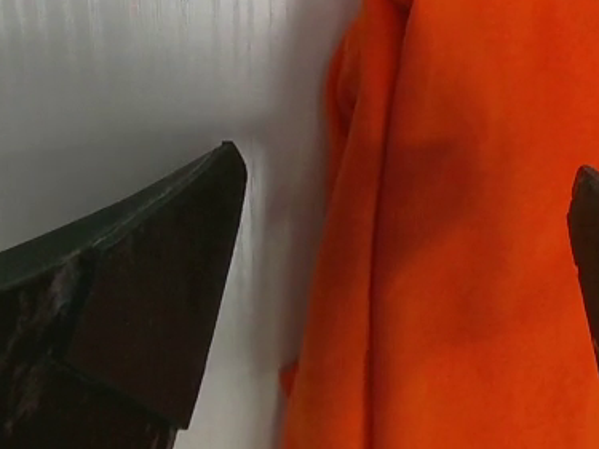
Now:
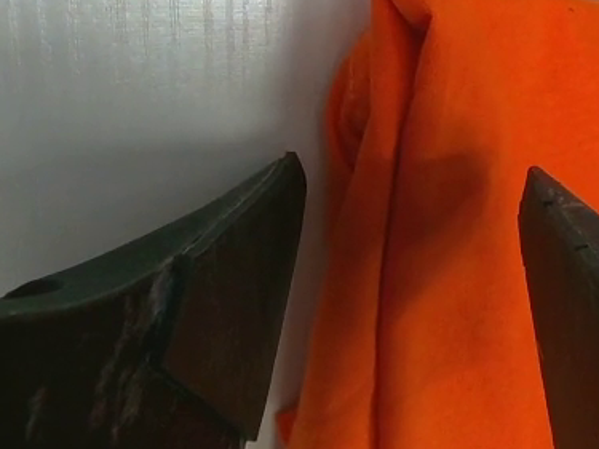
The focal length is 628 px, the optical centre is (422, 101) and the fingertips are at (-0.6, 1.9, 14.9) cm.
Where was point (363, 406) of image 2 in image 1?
[357, 365]
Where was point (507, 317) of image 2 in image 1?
[500, 285]
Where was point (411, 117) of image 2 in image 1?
[398, 91]
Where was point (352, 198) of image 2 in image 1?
[345, 168]
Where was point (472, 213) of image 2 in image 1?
[462, 188]
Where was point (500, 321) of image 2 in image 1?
[494, 289]
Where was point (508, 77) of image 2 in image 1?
[500, 55]
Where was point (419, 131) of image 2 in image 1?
[405, 105]
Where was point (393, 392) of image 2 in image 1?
[387, 352]
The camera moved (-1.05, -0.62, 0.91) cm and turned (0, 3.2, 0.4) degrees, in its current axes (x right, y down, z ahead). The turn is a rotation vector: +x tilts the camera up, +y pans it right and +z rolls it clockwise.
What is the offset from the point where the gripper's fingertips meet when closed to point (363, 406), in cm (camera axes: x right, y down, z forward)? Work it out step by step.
Match in image 1: (357, 365)
Lens distortion: small
Corrected for the turn = (357, 365) rotated by (0, -3.2, -0.4) degrees = (323, 368)
Parallax in x = 323 − 363 = -40 px
Pixels from centre = 323 − 422 = -99 px
Depth = (focal length × move right − pixels from centre × move ahead) ÷ parallax = (628 × (-1.05) − (-99) × 0.91) ÷ (-40) = (-659.4 − (-90.09)) ÷ (-40) = -569.31 ÷ (-40) = 14.2 cm
Right of the camera = (x − centre x) × depth ÷ focal length = (363 − 422) × 14.2 ÷ 628 = -1.3 cm
Down from the camera = (y − centre y) × depth ÷ focal length = (406 − 101) × 14.2 ÷ 628 = 6.9 cm
Offset = (right, down, depth) − fingertips = (-1.3, 6.9, 14.2) − (-0.6, 1.9, 14.9) = (-0.7, 5.0, -0.7) cm
Is that point where the fingertips would close? no
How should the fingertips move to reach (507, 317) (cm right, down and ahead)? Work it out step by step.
Match in image 1: (500, 285)
Lens distortion: small
Corrected for the turn = (500, 285) rotated by (0, -3.2, -0.4) degrees = (466, 284)
Parallax in x = 466 − 507 = -41 px
Pixels from centre = 466 − 422 = 44 px
Depth = (focal length × move right − pixels from centre × move ahead) ÷ parallax = (628 × (-1.05) − 44 × 0.91) ÷ (-41) = (-659.4 − 40.04) ÷ (-41) = -699.44 ÷ (-41) = 17.1 cm
Right of the camera = (x − centre x) × depth ÷ focal length = (507 − 422) × 17.1 ÷ 628 = 2.3 cm
Down from the camera = (y − centre y) × depth ÷ focal length = (317 − 101) × 17.1 ÷ 628 = 5.9 cm
Offset = (right, down, depth) − fingertips = (2.3, 5.9, 17.1) − (-0.6, 1.9, 14.9) = (2.9, 4.0, 2.2) cm
Is that point where the fingertips would close? no
